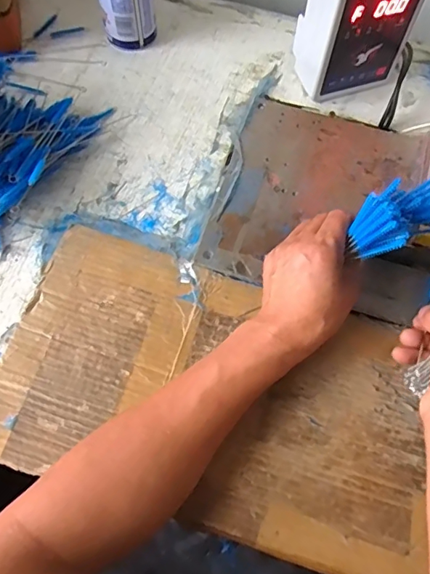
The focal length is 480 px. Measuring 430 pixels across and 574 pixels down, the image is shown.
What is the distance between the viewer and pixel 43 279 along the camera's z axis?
1.543 ft

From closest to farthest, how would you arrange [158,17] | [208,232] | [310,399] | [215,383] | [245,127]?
[215,383] → [310,399] → [208,232] → [245,127] → [158,17]

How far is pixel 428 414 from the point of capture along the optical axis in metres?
0.36

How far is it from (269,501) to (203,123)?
40.3cm

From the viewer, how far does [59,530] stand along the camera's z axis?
32.8cm

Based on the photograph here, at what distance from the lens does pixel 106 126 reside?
54.3cm

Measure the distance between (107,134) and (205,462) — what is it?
36.9cm

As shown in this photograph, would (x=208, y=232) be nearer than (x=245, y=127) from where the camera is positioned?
Yes

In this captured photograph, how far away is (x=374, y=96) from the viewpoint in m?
0.57

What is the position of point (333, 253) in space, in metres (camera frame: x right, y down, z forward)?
(0.098, -0.027, 0.389)

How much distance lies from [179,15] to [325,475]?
575 mm

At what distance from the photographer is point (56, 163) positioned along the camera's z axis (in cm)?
50.7

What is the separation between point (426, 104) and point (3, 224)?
510 millimetres

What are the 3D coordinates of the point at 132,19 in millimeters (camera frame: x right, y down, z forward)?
(-96, -313, 550)

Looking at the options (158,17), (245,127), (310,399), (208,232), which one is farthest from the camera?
(158,17)

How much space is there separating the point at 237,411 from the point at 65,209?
0.28 metres

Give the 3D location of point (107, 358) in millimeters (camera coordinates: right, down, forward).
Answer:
(-98, 65, 444)

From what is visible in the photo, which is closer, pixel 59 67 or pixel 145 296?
pixel 145 296

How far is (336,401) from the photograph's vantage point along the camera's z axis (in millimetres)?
429

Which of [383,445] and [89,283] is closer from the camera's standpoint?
[383,445]

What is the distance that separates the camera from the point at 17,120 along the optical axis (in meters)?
0.49

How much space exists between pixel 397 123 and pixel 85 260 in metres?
0.40

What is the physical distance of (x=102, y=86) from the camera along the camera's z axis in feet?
1.86
